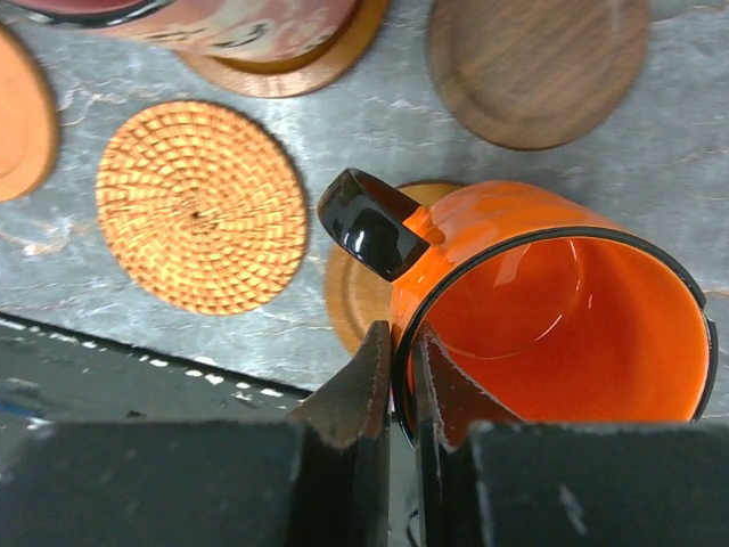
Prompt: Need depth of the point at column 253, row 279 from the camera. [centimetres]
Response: ~25.8 centimetres.

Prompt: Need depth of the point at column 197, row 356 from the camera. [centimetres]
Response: ~28.7 centimetres.

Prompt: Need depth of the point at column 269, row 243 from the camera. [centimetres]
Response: ~24.9 centimetres.

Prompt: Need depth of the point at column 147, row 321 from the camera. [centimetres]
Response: ~28.4 centimetres.

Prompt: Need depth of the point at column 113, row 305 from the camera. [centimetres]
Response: ~28.4 centimetres.

